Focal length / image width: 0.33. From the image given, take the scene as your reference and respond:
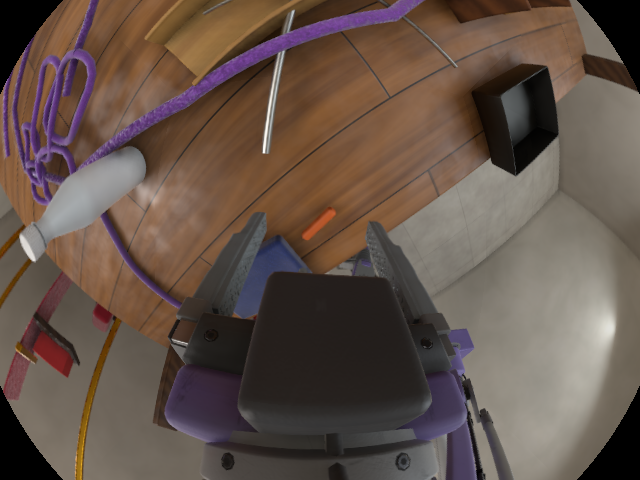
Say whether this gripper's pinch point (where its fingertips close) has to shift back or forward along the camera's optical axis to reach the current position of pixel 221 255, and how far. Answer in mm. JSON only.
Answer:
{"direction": "back", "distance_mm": 63}

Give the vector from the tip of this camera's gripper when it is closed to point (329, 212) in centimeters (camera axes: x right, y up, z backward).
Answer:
(1.5, 2.6, -11.6)

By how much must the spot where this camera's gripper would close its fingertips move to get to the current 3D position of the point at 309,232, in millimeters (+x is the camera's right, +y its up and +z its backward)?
(-12, -1, -130)

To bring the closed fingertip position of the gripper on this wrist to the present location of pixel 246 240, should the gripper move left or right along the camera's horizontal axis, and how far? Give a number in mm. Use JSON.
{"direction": "left", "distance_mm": 42}

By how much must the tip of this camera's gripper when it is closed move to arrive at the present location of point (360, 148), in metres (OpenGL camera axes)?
(0.054, 0.105, -0.081)

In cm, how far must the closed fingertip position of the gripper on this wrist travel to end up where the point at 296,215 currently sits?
13.3

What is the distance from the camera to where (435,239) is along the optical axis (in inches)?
53.88

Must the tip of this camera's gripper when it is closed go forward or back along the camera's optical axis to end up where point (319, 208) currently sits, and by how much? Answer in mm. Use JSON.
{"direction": "forward", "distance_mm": 126}

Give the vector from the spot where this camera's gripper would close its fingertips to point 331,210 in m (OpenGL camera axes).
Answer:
(0.018, 0.028, -0.115)

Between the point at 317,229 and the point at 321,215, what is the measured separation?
0.02m

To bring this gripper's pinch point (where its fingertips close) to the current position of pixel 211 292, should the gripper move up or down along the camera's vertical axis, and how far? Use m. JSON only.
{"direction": "down", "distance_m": 0.034}

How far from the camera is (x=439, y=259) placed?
149.9cm

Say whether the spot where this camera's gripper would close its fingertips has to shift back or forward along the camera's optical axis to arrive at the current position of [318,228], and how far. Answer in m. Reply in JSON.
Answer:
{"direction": "forward", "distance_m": 0.128}

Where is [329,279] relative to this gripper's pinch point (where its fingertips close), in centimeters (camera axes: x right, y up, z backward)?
(0.5, -2.1, 11.9)

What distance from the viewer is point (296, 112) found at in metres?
0.21

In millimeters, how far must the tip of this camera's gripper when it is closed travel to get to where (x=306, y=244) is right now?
161

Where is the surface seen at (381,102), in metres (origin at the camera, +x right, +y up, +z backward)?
(0.076, 0.169, -0.215)

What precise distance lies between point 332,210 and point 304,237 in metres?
0.06

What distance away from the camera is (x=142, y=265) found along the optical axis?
0.31 m
